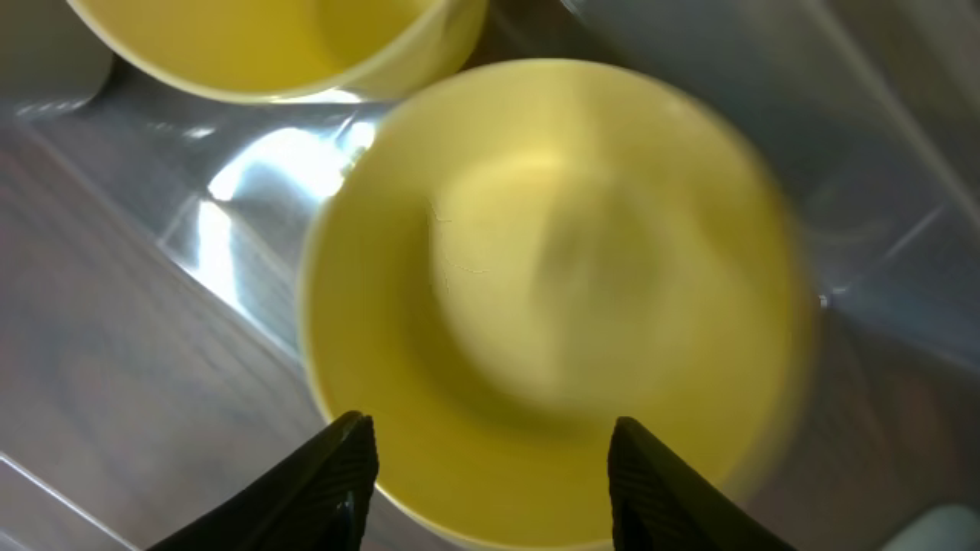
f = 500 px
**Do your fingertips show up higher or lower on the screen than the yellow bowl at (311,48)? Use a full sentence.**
The fingertips are lower in the camera image.

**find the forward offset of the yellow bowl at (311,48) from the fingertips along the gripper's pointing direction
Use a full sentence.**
The approach-axis offset between the TCP and the yellow bowl at (311,48) is 0.100 m.

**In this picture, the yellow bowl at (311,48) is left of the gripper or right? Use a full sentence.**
To line up with the yellow bowl at (311,48), the gripper must shift left.

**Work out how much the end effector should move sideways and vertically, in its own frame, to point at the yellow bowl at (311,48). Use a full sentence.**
The sideways and vertical offset from the gripper's axis to the yellow bowl at (311,48) is 0.056 m to the left and 0.071 m up.

